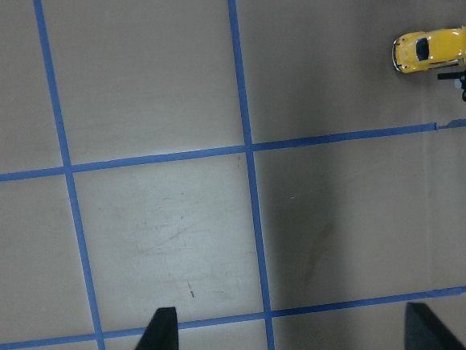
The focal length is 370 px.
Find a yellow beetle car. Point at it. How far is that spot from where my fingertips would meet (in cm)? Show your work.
Where the fingertips would meet: pixel (288, 314), depth ~ 16.0 cm
Yellow beetle car: pixel (418, 51), depth ~ 45.6 cm
Forward = object depth - fingertip depth = 45.6 - 16.0 = 29.6 cm
Right of the fingertips ~ 18.3 cm
Down from the fingertips ~ -21.6 cm
Total distance = sqrt(forward**2 + right**2 + down**2) = sqrt(29.6**2 + 18.3**2 + (-21.6)**2) = 41.0 cm
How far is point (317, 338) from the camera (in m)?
0.545
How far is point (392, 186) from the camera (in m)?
0.514
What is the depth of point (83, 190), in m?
0.500
